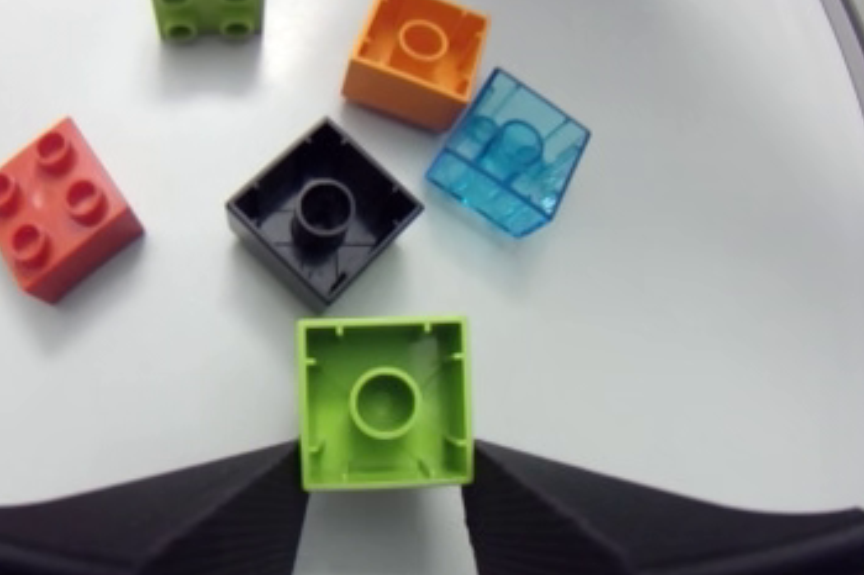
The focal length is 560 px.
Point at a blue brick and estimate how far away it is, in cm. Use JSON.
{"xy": [509, 159], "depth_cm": 13.5}
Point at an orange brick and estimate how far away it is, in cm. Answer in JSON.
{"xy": [420, 40], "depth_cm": 14.0}
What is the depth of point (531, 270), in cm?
15.3
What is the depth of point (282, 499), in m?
0.09
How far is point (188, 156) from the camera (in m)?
0.14
